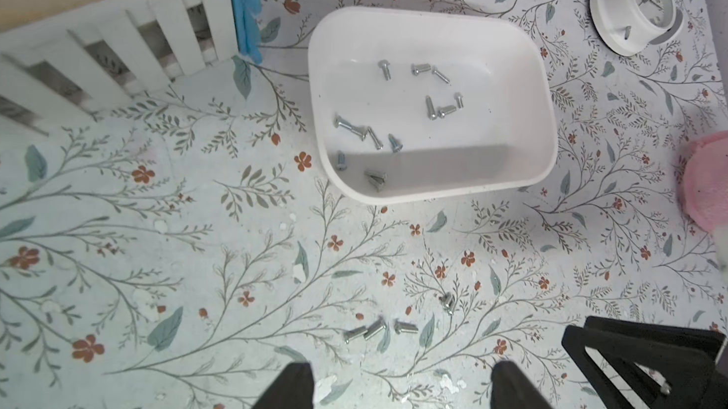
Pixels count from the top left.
- How close are the fingertips to the plain white plastic storage box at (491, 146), distance-wise (metres)? Return JSON.
- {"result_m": 0.31}
- Current distance from fingertips to the screw at (338, 122) (metres)? Return JSON.
- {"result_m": 0.26}
